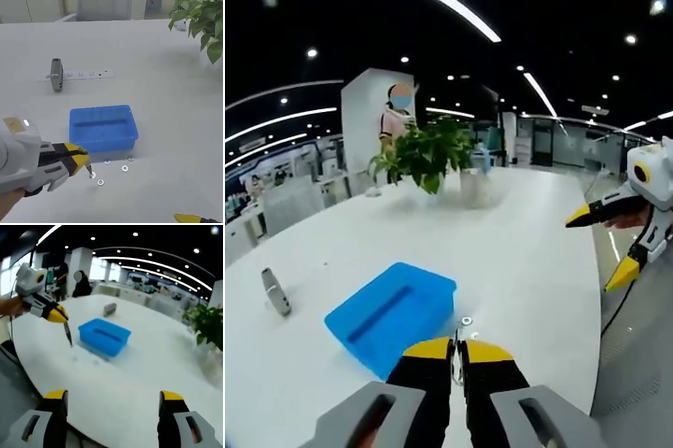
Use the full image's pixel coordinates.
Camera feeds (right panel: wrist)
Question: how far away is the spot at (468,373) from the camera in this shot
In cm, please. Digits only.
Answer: 6.4

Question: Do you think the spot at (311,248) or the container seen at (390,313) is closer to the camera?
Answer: container seen at (390,313)

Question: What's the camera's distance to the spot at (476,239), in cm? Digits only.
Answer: 49.3

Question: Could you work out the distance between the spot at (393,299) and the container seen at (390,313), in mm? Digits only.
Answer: 28

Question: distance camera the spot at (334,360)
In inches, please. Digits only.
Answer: 7.8

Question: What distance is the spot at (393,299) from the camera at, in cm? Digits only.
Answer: 30.9

